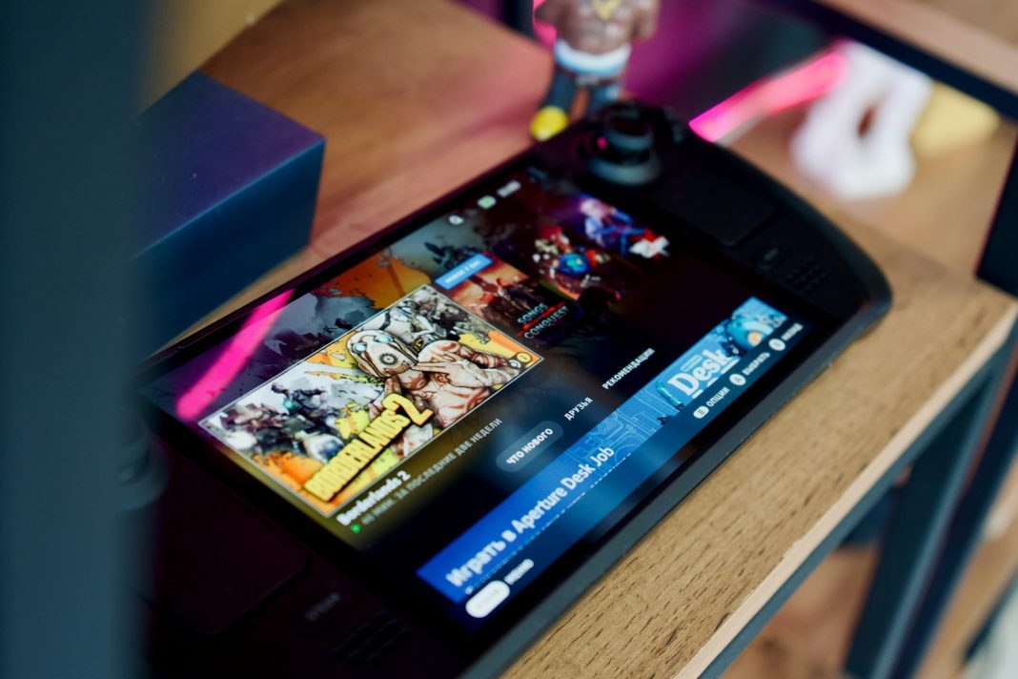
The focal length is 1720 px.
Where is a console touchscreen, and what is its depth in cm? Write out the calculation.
Location: (489, 389)
Edge pixels: (209, 450), (820, 313)
Span in pixels = √((820 − 209)² + (450 − 313)²) = 626 px
Actual span ≈ 14.0 cm
Distance = focal length × actual span / span in pixels = 1720 × 14.0 / 626 = 38.5 cm
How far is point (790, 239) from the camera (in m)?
0.436
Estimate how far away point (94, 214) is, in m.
0.208
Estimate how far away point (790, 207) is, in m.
0.447
